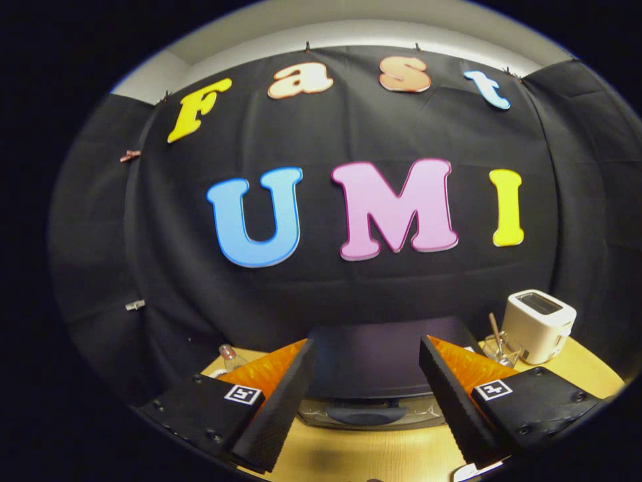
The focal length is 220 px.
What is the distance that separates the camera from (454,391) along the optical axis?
0.060m

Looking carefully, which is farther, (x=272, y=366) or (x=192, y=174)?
(x=192, y=174)

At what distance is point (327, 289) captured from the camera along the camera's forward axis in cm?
64.6

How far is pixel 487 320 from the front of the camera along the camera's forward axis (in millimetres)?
567

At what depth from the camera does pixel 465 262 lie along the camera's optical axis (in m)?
0.574

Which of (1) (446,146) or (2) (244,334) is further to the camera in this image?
(2) (244,334)

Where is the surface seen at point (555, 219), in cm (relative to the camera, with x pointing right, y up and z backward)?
(92.3, 12.2, -49.3)

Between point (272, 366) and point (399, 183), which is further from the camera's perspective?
point (399, 183)

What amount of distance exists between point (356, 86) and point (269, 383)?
2.866 feet

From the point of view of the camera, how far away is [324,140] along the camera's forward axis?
0.616 metres

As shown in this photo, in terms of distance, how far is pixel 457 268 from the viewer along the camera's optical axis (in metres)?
0.580

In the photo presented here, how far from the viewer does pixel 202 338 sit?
74.2cm

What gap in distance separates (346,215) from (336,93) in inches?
19.94

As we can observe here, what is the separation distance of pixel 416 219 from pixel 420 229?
3.3 centimetres

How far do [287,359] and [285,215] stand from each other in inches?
22.21

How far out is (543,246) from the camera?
1.686ft

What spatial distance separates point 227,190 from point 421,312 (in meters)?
0.778

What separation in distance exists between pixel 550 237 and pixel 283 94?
3.986 ft

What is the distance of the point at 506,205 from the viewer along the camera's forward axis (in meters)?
0.537

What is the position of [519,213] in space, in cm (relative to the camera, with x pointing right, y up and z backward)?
(67.9, 12.3, -52.9)

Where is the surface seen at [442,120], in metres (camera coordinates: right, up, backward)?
(0.378, 0.483, -0.552)
